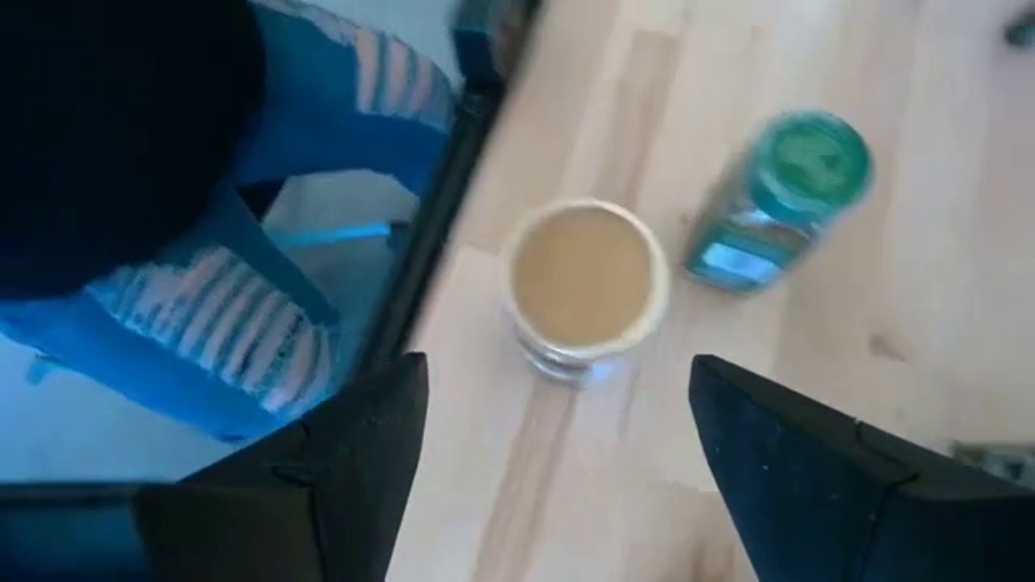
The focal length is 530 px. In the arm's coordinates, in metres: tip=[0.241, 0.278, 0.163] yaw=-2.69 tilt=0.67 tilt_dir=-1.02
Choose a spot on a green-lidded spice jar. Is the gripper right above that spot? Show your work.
Green-lidded spice jar: pixel (777, 204)
Going straight down, the gripper lands at: (561, 424)
Error right in the image ≈ 0.082 m
Error up in the image ≈ 0.076 m
Image right, in the arm's axes = (cos(yaw), sin(yaw)) = (cos(-2.69), sin(-2.69)) = (-0.900, -0.436)
Image up, in the arm's axes = (-sin(yaw), cos(yaw)) = (0.436, -0.900)
Move = error right · image right + error up · image up = 0.082 · (-0.900, -0.436) + 0.076 · (0.436, -0.900) = (-0.041, -0.104) m
Target = tip + move = (0.241, 0.278) + (-0.041, -0.104) = (0.200, 0.174) m
Length of the move = √((-0.041)² + (-0.104)²) = 0.112 m
Lined up (within 0.02 m)? 0.112 ≥ 0.02, so no
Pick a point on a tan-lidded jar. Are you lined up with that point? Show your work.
Tan-lidded jar: pixel (586, 283)
Going straight down, the gripper lands at: (561, 424)
Error right in the image ≈ 0.010 m
Error up in the image ≈ 0.043 m
Image right, in the arm's axes = (cos(yaw), sin(yaw)) = (cos(-2.69), sin(-2.69)) = (-0.900, -0.436)
Image up, in the arm's axes = (-sin(yaw), cos(yaw)) = (0.436, -0.900)
Move = error right · image right + error up · image up = 0.010 · (-0.900, -0.436) + 0.043 · (0.436, -0.900) = (0.010, -0.043) m
Target = tip + move = (0.241, 0.278) + (0.010, -0.043) = (0.251, 0.235) m
Length of the move = √(0.010² + (-0.043)²) = 0.044 m
Lined up (within 0.02 m)? 0.044 ≥ 0.02, so no
